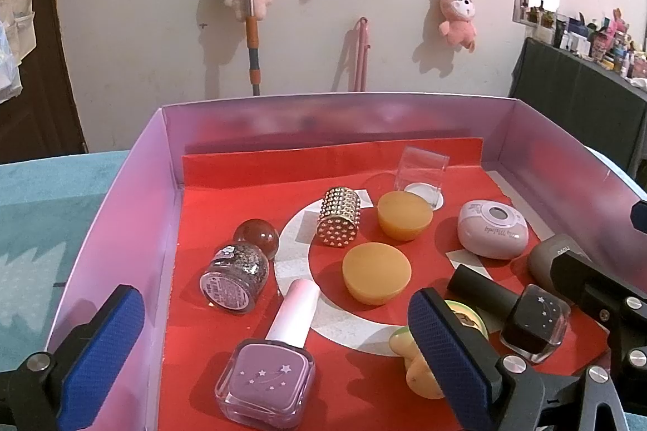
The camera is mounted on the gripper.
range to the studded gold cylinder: 0.20 m
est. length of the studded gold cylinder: 0.04 m
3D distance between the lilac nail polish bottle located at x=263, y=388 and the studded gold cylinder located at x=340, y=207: 0.12 m
